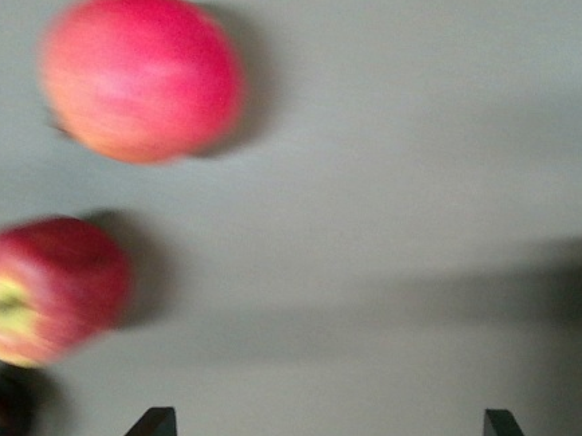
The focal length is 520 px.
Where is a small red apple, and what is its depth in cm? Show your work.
Pixel: (40, 285)
Edge pixels: (2, 229), (75, 348)
Size in pixels = √((75 - 2)² + (348 - 229)²) = 140 px
Physical size ≈ 6.4 cm
Depth = focal length · physical size / size in pixels = 520 · 6.4 / 140 = 23.8 cm
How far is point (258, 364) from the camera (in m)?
0.291
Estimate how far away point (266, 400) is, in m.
0.295
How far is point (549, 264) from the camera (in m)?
0.259
